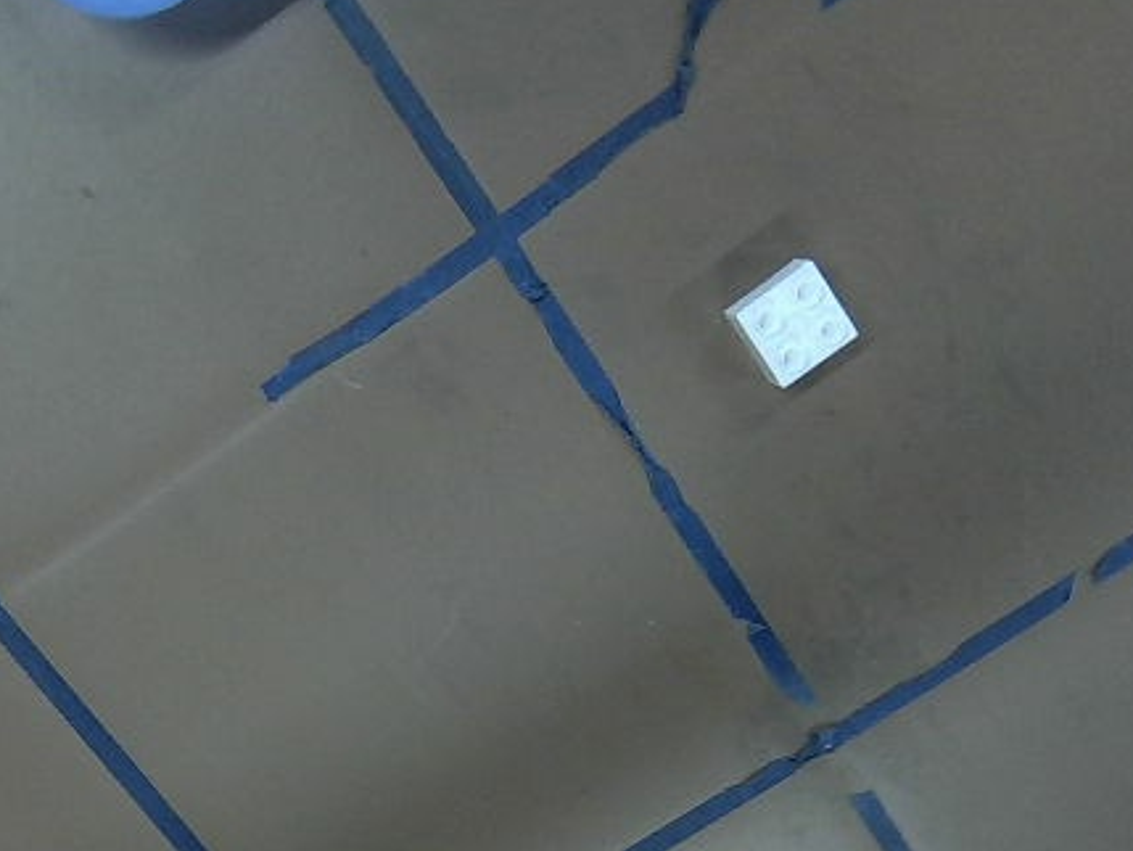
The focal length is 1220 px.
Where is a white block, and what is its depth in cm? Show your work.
Position in the image: (790, 321)
Edges: (752, 349), (832, 294)
Apparent span = √((832 - 752)² + (349 - 294)²) = 97 px
Actual span ≈ 3.3 cm
Distance = focal length · actual span / apparent span = 1220 · 3.3 / 97 = 41.5 cm
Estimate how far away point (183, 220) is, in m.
0.435
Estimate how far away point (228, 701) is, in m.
0.487
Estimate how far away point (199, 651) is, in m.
0.481
